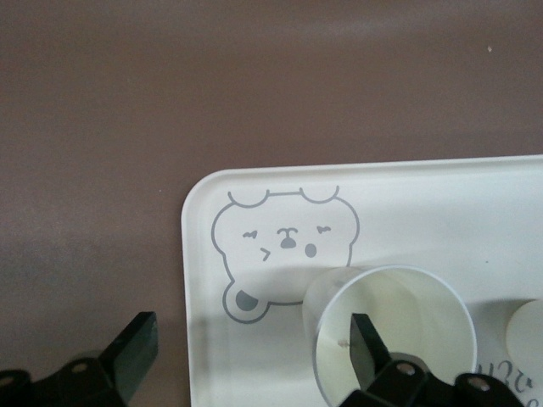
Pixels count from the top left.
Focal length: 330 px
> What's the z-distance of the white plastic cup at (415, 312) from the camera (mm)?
Approximately 209 millimetres.
